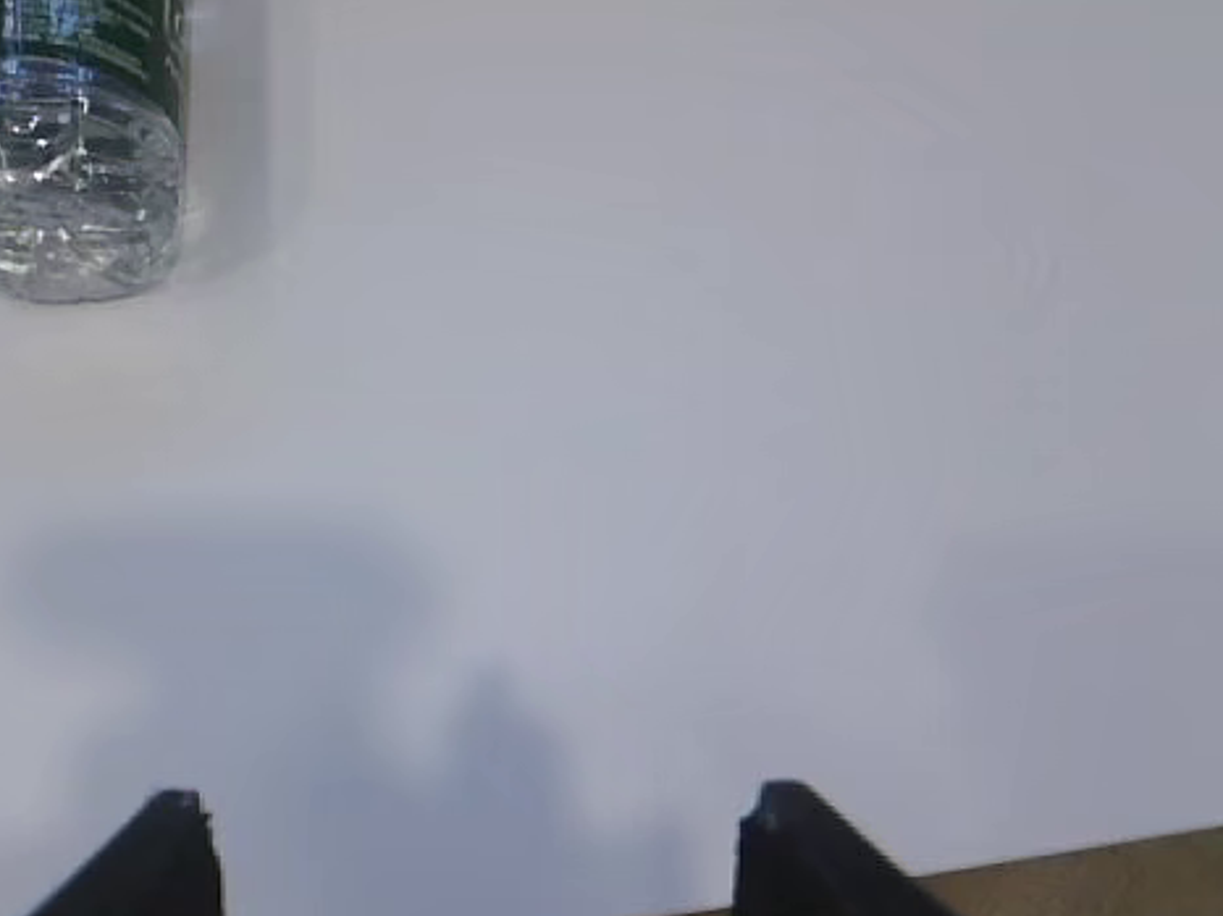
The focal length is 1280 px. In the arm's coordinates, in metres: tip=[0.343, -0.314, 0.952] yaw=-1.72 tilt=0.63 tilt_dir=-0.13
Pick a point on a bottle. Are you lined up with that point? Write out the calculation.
Bottle: pixel (51, 82)
Spot straight below the gripper: (469, 817)
Offset right in the picture: about -0.090 m
Offset up in the picture: about 0.160 m
Picture right, in the arm's axes = (cos(yaw), sin(yaw)) = (cos(-1.72), sin(-1.72)) = (-0.149, -0.989)
Picture up, in the arm's axes = (-sin(yaw), cos(yaw)) = (0.989, -0.149)
Move = offset right * picture right + offset up * picture up = -0.090 * (-0.149, -0.989) + 0.160 * (0.989, -0.149) = (0.172, 0.065) m
Goal = tip + move = (0.343, -0.314) + (0.172, 0.065) = (0.515, -0.249) m
Distance to move = sqrt(0.172^2 + 0.065^2) = 0.184 m
Lined up (within 0.02 m)? 0.184 >= 0.02, so no
